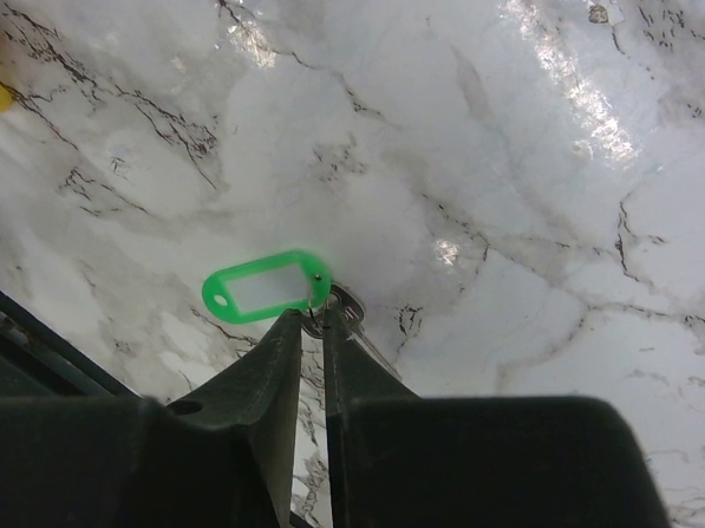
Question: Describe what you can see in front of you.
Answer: I'm looking down at a glossy white surface with grey and dark marble-like veins. A metal key with a green tag is near the tips of my dark gripper fingers. Part of something yellow shows at the left edge, and bright reflections shine on the surface.

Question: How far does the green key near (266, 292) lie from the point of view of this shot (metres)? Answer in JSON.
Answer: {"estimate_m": 0.165}

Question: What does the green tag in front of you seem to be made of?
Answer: It looks like plastic.

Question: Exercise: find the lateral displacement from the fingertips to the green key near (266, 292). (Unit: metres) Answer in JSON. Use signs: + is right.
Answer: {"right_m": -0.016}

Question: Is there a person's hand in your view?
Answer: No, there isn't.

